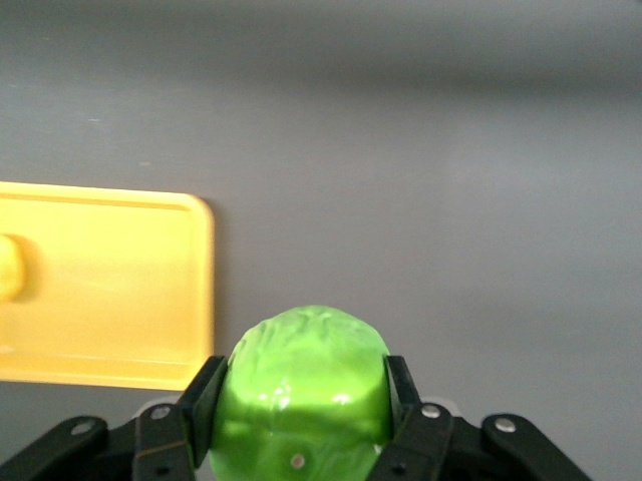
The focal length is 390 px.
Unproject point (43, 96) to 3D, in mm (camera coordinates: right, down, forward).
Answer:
(-351, -183, 482)

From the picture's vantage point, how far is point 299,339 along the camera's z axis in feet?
0.492

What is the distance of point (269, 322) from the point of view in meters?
0.167

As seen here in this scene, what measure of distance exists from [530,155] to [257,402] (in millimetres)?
502

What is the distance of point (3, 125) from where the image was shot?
487 mm

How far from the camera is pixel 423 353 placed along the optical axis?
1.770ft

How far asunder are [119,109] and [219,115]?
12.5 centimetres

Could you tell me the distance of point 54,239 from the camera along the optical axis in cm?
50.5

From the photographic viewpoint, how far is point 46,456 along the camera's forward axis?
0.094 meters

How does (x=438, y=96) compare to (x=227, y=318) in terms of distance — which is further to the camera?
(x=227, y=318)

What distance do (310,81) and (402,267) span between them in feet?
0.877

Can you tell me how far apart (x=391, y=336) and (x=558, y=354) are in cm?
23.9

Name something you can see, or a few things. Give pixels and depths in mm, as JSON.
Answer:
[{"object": "apple", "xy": [298, 386], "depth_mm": 130}, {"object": "tray", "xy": [109, 300], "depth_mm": 519}]

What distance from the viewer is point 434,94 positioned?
1.606 ft

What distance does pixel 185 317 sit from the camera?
0.522m

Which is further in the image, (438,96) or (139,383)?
(139,383)

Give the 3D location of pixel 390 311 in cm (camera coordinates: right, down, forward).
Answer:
(9.2, 9.4, 53.0)
